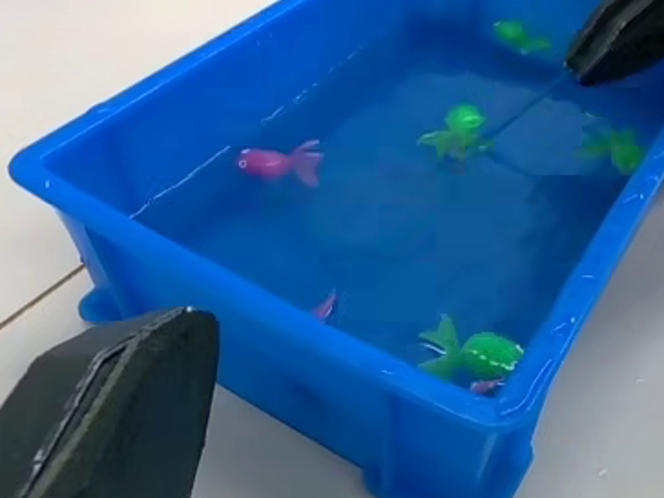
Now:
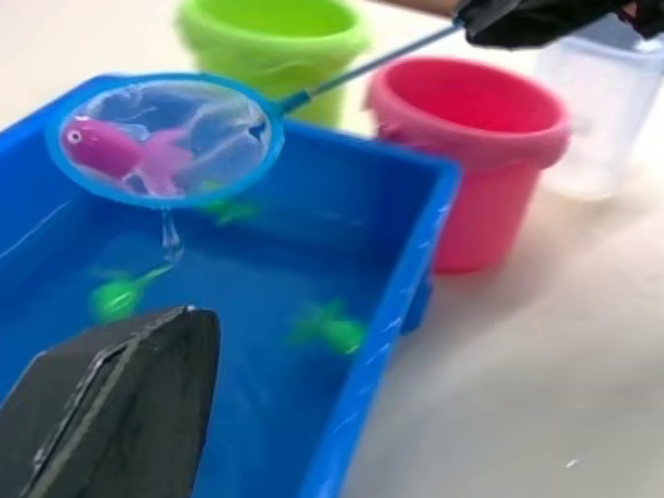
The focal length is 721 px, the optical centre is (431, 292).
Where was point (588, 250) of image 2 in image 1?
out of view
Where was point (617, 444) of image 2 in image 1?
out of view
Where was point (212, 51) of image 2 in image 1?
out of view
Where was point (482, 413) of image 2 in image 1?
out of view
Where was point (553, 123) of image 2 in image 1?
out of view
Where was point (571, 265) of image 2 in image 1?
out of view
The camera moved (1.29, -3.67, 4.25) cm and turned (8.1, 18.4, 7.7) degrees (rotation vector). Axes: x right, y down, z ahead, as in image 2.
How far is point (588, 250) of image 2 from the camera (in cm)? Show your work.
In image 1: out of view, so can't triangulate
Depth by eye ≈ 47.3 cm
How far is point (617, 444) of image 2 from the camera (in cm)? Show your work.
In image 1: out of view, so can't triangulate
Depth by eye ≈ 33.7 cm
